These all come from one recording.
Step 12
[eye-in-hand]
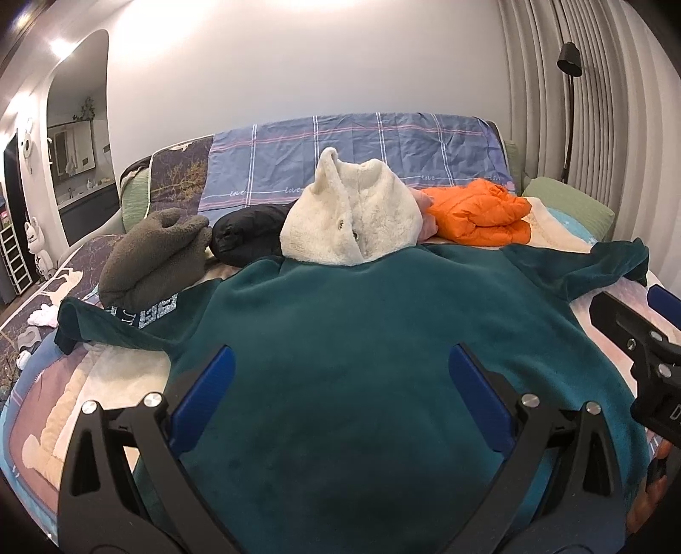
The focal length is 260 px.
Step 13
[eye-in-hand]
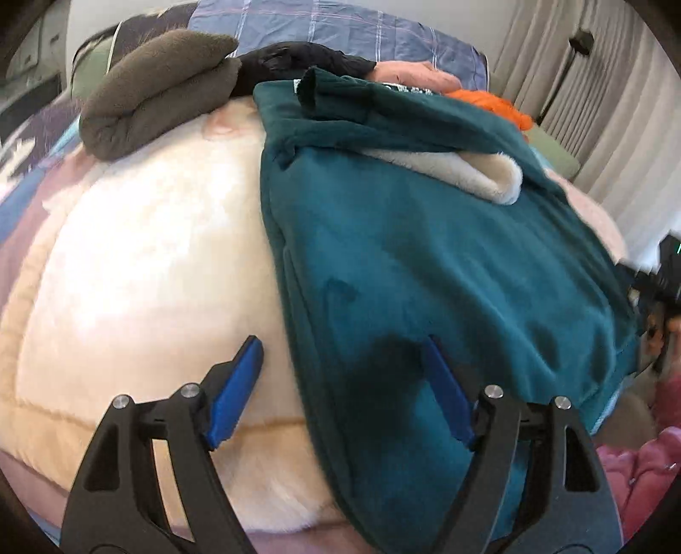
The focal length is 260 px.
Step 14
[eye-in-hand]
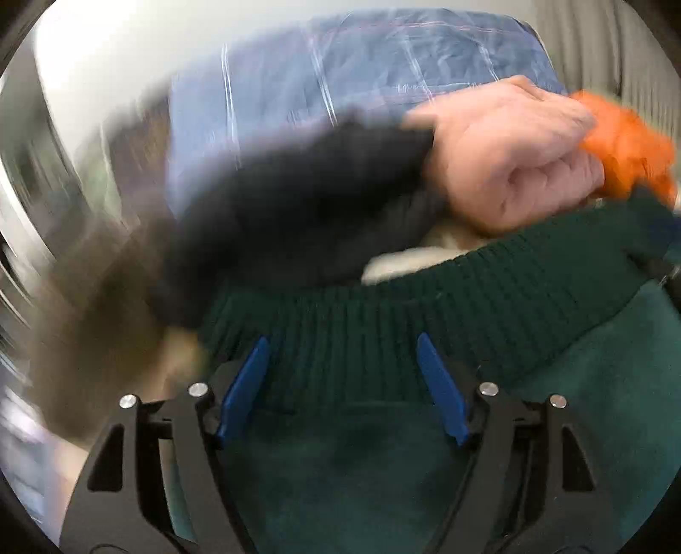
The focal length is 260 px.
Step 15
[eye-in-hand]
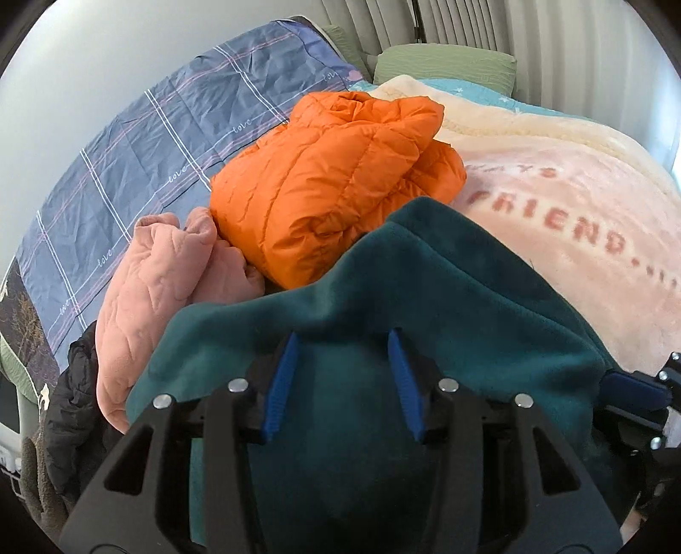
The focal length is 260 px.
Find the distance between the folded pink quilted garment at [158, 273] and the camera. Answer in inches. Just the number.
6.4

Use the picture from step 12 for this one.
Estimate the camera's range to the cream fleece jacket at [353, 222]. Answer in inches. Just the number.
16.7

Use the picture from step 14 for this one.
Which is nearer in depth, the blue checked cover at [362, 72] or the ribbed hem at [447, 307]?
ribbed hem

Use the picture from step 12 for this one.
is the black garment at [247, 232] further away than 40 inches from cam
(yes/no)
No

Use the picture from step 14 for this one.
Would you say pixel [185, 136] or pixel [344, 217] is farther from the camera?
pixel [185, 136]

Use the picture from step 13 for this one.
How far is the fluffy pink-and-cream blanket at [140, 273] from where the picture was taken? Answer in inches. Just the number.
5.1

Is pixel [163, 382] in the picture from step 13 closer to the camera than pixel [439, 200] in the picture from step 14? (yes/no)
Yes

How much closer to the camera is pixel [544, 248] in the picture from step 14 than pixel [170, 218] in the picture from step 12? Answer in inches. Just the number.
13.7

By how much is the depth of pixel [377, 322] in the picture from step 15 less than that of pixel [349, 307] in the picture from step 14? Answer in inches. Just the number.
0.9

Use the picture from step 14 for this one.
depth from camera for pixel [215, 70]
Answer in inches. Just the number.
25.1

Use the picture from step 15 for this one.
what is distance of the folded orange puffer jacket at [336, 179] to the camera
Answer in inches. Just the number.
7.3

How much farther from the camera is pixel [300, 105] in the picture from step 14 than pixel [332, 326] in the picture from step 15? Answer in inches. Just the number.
22.0

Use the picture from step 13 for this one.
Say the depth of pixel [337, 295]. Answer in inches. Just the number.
4.8

